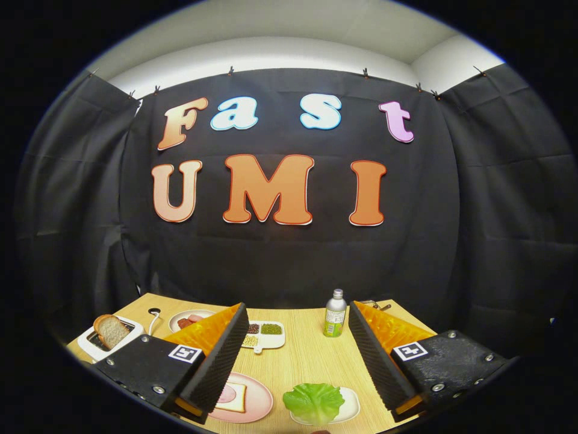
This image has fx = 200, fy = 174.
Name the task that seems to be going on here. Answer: Preparing food, perhaps a sandwich
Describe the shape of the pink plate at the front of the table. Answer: The pink plate is round.
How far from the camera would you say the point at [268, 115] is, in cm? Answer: 76.3
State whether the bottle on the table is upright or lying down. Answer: Upright
